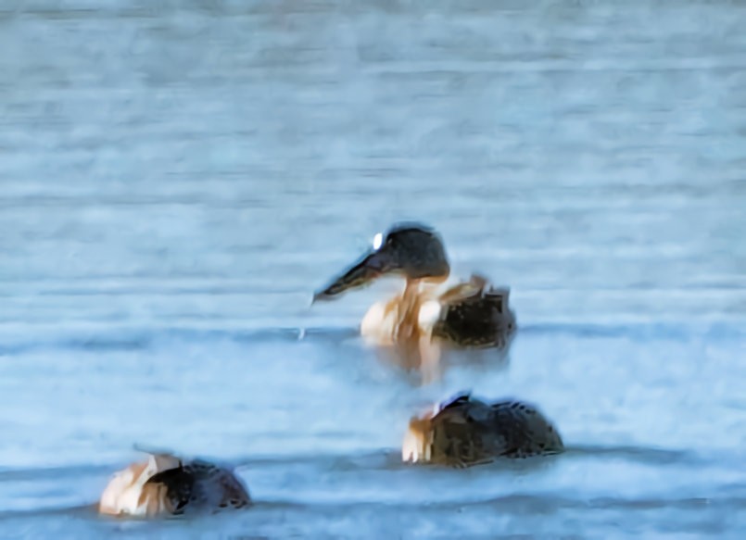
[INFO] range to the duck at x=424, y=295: 5.8 feet.
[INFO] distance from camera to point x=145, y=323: 5.9 feet.
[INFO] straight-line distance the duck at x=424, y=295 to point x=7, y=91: 1.5 feet.
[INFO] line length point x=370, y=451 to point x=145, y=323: 1.2 feet.
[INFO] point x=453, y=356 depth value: 5.6 feet.
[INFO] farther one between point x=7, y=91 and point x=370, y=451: Point x=7, y=91.
